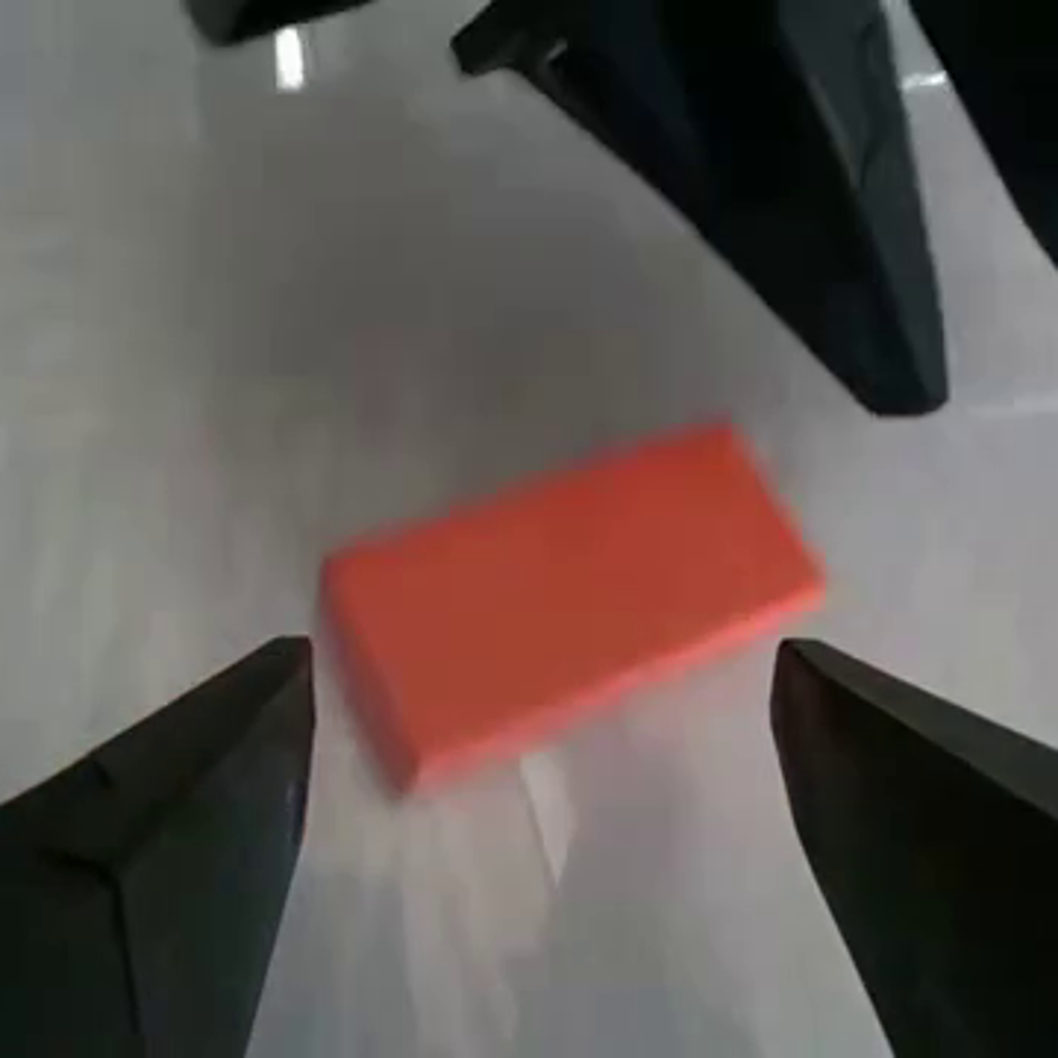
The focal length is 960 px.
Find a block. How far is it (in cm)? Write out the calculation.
Position in the image: (571, 601)
Edges: (517, 486), (613, 700)
Size in the image = √((613 - 517)² + (700 - 486)²) = 235 px
True size ≈ 3.2 cm
Distance = focal length · true size / size in the image = 960 · 3.2 / 235 = 13.1 cm
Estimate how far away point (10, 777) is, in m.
0.116
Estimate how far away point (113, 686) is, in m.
0.123
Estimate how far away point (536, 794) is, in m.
0.126
